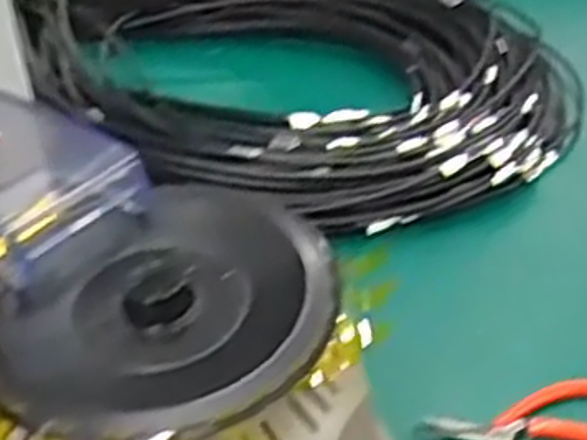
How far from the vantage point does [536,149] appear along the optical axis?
1.989 ft

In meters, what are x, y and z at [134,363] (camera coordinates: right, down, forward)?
(-0.049, 0.045, 0.327)

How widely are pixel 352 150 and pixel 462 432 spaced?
19.9 centimetres

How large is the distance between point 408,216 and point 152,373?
0.949 ft

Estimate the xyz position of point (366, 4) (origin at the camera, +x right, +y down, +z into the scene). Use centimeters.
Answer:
(5.6, -16.4, 75.9)

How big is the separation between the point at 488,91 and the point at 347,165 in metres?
0.120

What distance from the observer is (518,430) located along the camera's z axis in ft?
1.505

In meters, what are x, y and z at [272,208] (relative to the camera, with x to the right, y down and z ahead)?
(-0.007, -0.004, 0.368)

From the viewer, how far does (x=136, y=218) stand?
1.216ft

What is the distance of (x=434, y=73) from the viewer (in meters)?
0.683

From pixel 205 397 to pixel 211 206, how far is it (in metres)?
0.084

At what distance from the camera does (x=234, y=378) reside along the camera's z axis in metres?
0.318

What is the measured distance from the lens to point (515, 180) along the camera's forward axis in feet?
2.006

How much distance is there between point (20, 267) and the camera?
0.339m

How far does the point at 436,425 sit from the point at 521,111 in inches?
9.09

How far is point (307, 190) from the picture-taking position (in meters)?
0.578

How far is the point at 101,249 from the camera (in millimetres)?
361

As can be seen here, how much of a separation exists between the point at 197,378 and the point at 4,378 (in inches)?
2.26
